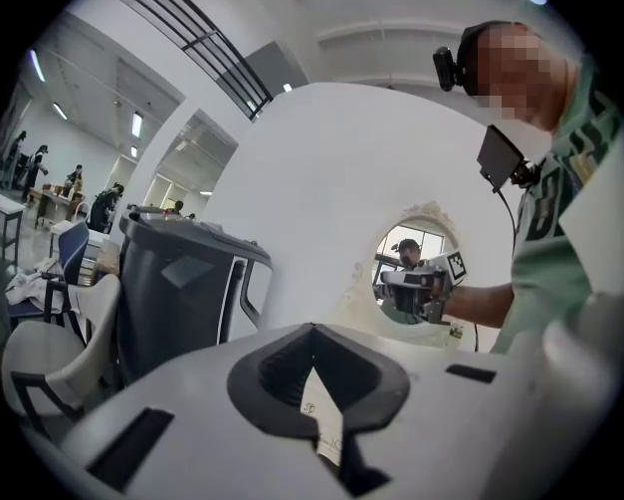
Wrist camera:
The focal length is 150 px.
<question>camera to pixel x=281, y=249 distance pls</question>
<answer>Depth: 1.04 m.</answer>
<question>camera to pixel x=198, y=199 distance pls</question>
<answer>Depth: 4.62 m.</answer>
<question>camera to pixel x=202, y=129 distance pls</question>
<answer>Depth: 1.65 m.</answer>
<question>camera to pixel x=195, y=258 distance pls</question>
<answer>Depth: 0.40 m.</answer>
<question>camera to pixel x=271, y=123 distance pls</question>
<answer>Depth: 1.66 m.</answer>
